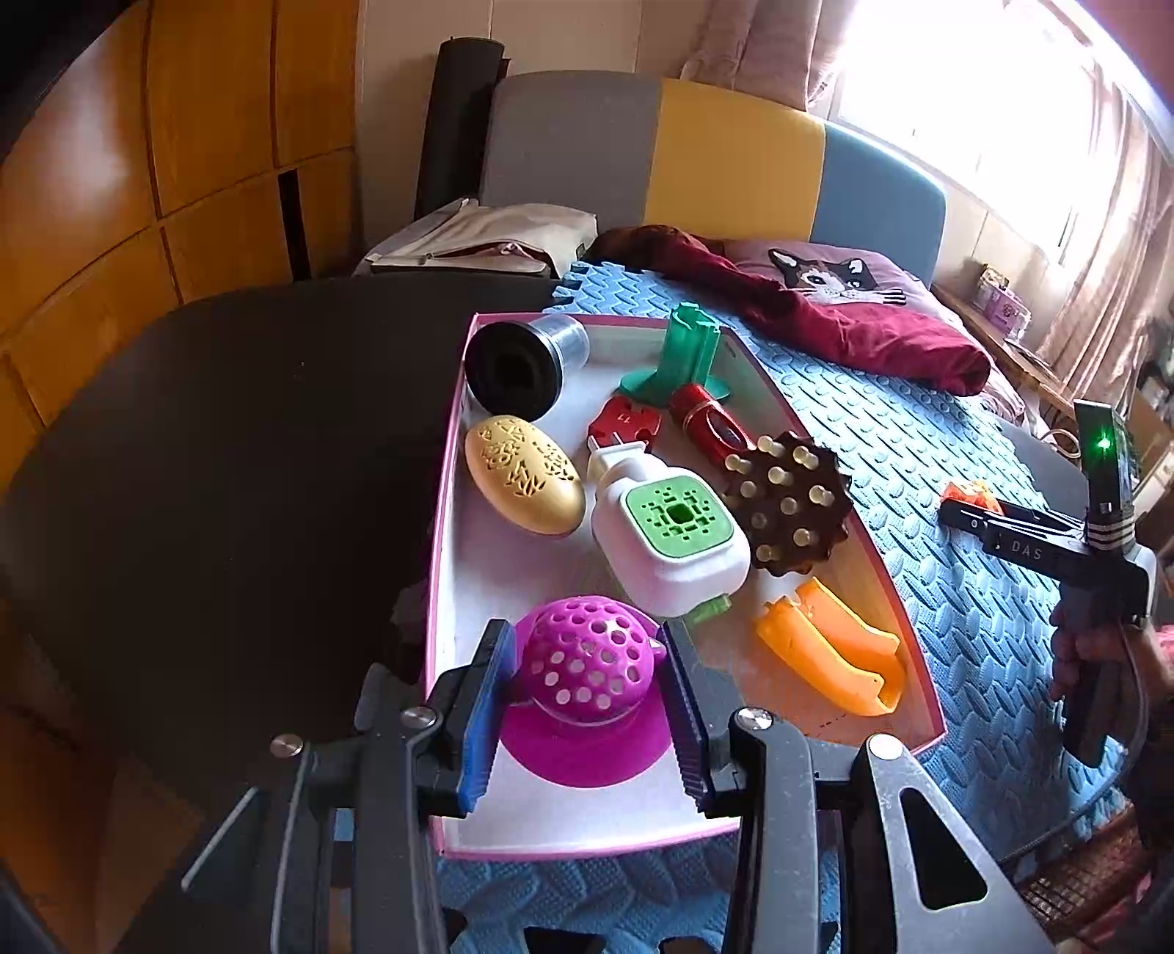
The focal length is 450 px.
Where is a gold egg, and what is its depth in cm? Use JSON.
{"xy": [525, 485], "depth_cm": 18.6}
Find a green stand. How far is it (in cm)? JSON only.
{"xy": [687, 357], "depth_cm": 25.2}
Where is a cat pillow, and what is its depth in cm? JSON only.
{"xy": [830, 276], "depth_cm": 67.3}
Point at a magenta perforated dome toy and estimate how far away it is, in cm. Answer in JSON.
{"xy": [588, 665], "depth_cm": 9.9}
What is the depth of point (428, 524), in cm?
21.9
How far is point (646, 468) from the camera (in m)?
0.179
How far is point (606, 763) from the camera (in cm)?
10.7
